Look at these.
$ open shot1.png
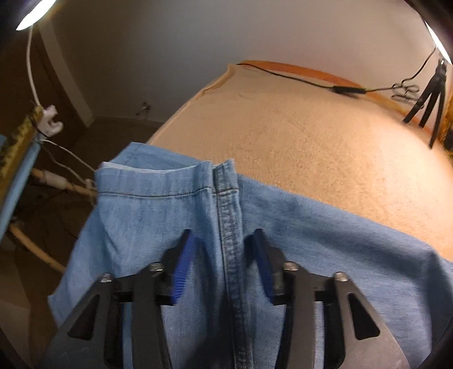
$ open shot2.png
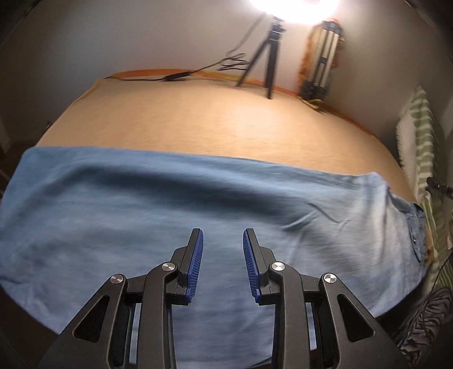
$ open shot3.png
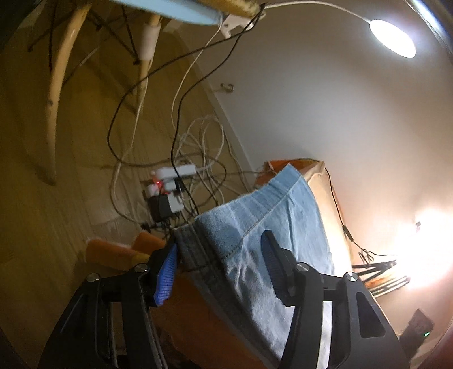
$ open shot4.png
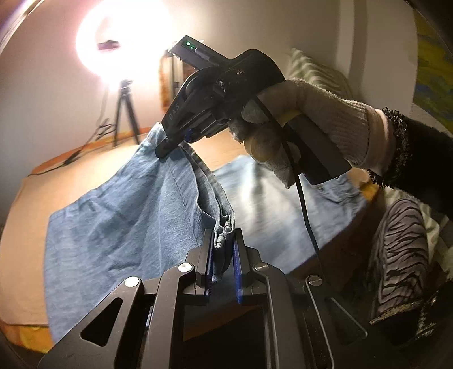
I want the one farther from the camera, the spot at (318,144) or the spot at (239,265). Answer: The spot at (318,144).
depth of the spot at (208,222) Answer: 12.8 centimetres.
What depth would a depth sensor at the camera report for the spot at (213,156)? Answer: 36.7 centimetres.
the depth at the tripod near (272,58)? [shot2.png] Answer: 31.5 centimetres.
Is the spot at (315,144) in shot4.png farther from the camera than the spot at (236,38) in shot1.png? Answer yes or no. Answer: No.
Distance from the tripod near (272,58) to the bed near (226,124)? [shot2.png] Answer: 24.0 centimetres.
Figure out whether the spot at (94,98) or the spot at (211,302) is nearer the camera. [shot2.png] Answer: The spot at (211,302).
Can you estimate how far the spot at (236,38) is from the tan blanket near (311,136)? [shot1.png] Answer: 37.2 centimetres.
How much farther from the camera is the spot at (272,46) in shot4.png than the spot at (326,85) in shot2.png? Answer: 18.7 centimetres.
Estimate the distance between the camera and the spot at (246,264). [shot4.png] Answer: 8.1 centimetres.
